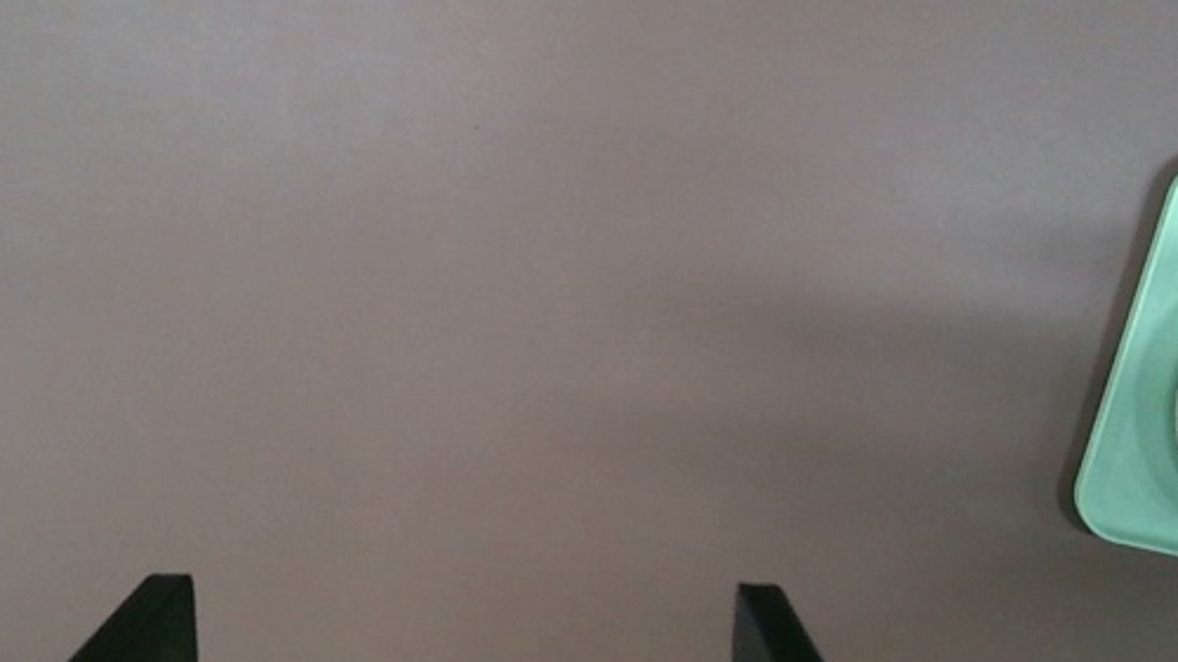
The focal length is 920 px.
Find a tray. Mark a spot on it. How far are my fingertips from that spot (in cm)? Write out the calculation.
Where the fingertips would meet: pixel (466, 635), depth ≈ 16.4 cm
Tray: pixel (1153, 396), depth ≈ 59.9 cm
Forward = object depth - fingertip depth = 59.9 - 16.4 = 43.5 cm
Right of the fingertips ≈ 42.7 cm
Down from the fingertips ≈ 0.8 cm
Straight-line distance = √(forward² + right² + down²) = √(43.5² + 42.7² + 0.8²) = 61.0 cm
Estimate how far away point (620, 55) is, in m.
0.585
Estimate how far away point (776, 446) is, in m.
0.615
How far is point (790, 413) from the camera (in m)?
0.612
